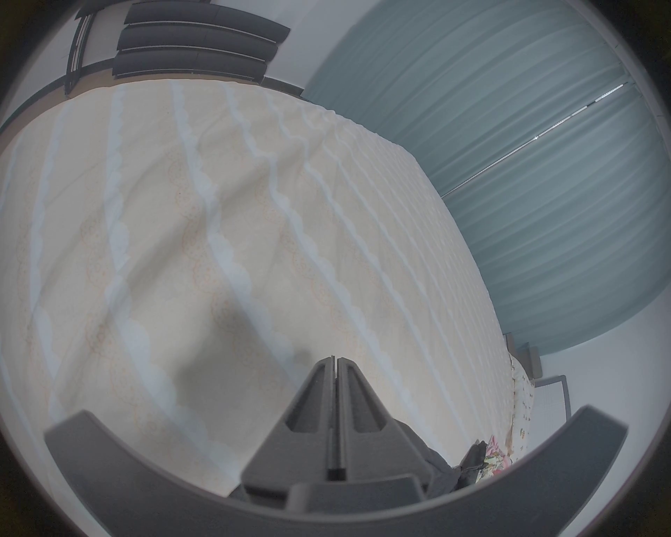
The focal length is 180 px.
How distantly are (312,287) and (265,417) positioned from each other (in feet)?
0.338

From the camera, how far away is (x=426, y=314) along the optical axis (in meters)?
0.264

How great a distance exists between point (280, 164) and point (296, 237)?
0.096 metres

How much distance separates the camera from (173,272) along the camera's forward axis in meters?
0.090

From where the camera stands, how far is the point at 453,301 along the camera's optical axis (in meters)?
0.370

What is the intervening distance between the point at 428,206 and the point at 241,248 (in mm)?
621

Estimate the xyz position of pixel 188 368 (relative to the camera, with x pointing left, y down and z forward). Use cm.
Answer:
(8.3, 5.7, 7.7)

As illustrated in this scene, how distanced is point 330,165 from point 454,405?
45.3 cm

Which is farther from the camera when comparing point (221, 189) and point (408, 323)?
point (408, 323)

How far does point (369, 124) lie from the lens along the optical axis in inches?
47.57

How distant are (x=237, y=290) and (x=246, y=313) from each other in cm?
1.7

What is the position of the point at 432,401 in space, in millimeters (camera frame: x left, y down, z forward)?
(-137, 187, 198)

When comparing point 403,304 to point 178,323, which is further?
point 403,304

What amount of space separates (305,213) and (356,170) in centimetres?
18.8

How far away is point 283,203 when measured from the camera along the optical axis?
16.8 centimetres

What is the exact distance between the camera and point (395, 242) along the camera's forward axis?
28.2 centimetres

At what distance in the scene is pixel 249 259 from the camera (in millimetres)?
127

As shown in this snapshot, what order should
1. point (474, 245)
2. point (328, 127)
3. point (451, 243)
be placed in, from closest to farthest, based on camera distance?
point (328, 127), point (451, 243), point (474, 245)

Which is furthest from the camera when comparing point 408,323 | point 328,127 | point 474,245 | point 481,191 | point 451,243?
point 474,245

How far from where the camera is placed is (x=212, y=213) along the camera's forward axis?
118 mm

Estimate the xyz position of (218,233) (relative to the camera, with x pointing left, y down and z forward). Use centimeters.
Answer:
(8.4, -2.5, 11.7)

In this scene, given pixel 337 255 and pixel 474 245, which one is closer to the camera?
pixel 337 255

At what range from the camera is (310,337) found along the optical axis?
0.134 metres
